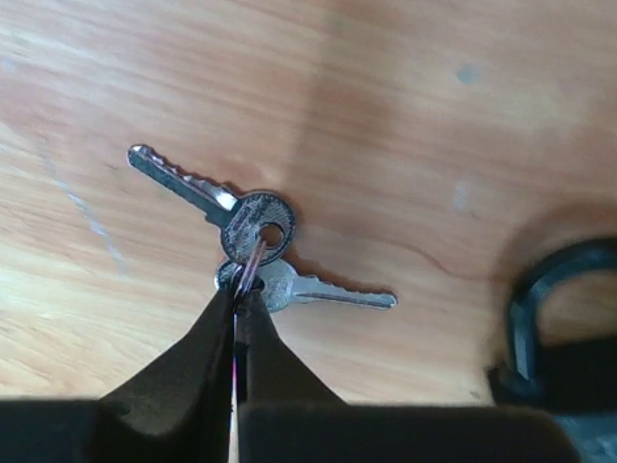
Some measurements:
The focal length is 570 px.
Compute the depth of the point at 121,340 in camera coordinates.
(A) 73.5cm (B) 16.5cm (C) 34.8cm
B
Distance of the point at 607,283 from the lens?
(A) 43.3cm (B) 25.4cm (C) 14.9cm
C
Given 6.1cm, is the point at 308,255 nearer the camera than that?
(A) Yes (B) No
B
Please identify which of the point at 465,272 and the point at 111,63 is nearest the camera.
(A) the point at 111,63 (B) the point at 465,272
A
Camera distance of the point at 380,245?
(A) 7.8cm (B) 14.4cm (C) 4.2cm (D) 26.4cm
B
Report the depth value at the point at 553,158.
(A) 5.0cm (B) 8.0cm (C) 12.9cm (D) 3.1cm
C
